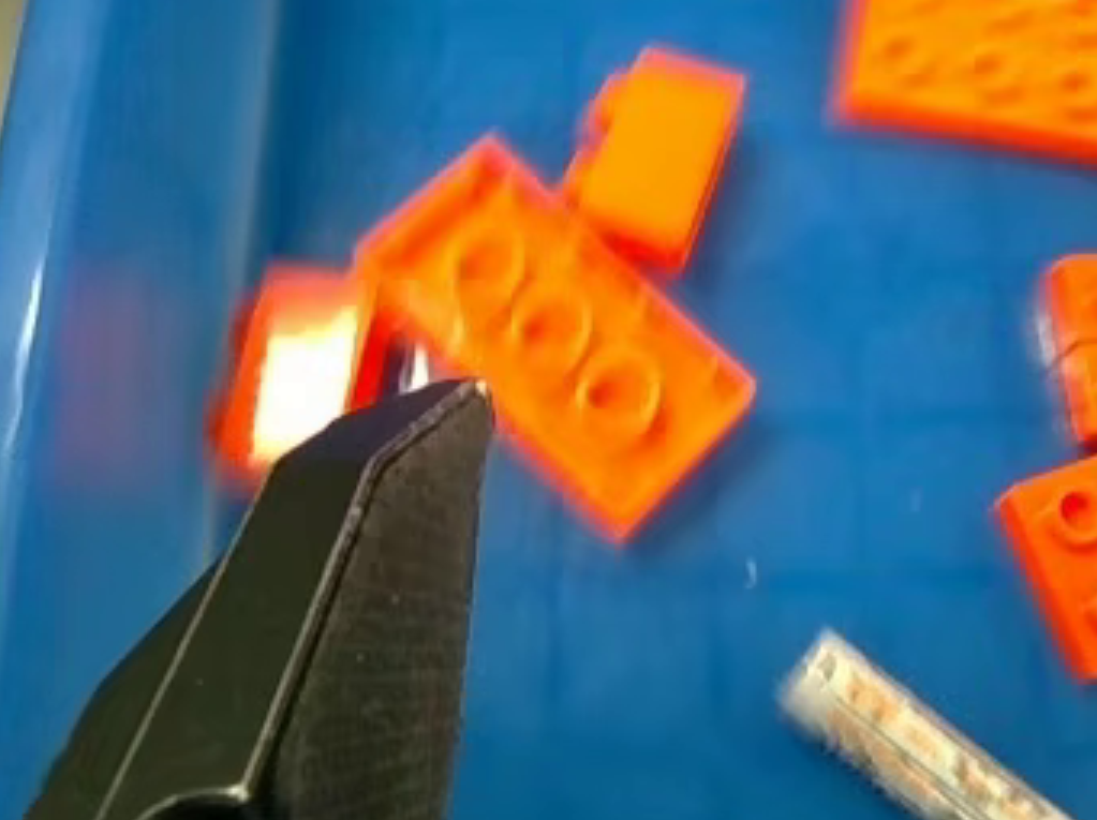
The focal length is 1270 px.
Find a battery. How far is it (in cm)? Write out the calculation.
Pixel: (841, 699)
Opposite edges: (911, 808), (965, 740)
Span in pixels = √((965 − 911)² + (808 − 740)²) = 87 px
Physical span ≈ 1.2 cm
Depth = focal length × physical span / span in pixels = 1270 × 1.2 / 87 = 17.5 cm
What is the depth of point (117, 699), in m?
0.063
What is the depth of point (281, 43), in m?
0.218
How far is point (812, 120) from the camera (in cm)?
21.7
